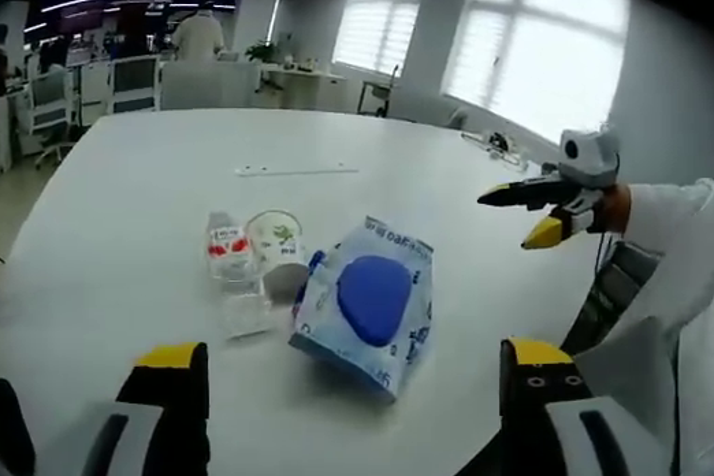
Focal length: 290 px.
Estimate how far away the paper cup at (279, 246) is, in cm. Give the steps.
Physical size ≈ 10.6 cm
Edge pixels: (267, 210), (295, 296)
Apparent size = √((295 − 267)² + (296 − 210)²) = 90 px
Depth = focal length × physical size / apparent size = 290 × 10.6 / 90 = 34.2 cm
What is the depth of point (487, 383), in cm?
26.2
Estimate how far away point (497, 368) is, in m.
0.283
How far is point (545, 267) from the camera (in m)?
0.513
